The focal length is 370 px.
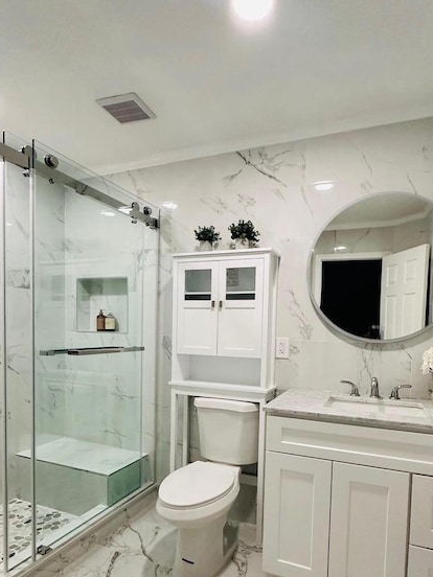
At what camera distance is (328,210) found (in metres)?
2.24

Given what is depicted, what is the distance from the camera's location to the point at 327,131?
2.27m

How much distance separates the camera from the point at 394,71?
6.00 ft

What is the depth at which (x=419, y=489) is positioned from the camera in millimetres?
1328

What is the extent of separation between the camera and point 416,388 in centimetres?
190

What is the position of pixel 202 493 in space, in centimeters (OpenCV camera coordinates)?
(-7, 101, 167)

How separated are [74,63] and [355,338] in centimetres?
193

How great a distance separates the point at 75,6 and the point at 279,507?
2217mm

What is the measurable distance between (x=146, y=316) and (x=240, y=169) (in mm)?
1177

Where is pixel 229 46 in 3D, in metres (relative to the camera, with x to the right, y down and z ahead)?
(0.07, -1.00, 1.75)

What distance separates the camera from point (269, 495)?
160 cm

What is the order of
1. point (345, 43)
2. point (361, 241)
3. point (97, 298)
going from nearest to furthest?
point (345, 43)
point (361, 241)
point (97, 298)

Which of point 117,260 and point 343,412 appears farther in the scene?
point 117,260

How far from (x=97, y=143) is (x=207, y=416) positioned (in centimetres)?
190

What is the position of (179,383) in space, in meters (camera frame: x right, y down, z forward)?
(-0.23, 0.62, 2.32)

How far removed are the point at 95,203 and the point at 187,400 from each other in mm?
1376

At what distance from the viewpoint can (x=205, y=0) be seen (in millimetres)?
1555

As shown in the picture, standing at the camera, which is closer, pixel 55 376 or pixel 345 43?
pixel 345 43

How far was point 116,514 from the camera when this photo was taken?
213 centimetres

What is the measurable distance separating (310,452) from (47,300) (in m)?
1.58

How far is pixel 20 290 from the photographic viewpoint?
1.90m

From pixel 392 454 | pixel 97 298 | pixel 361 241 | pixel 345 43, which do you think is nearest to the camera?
pixel 392 454

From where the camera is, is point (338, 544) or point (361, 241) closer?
point (338, 544)
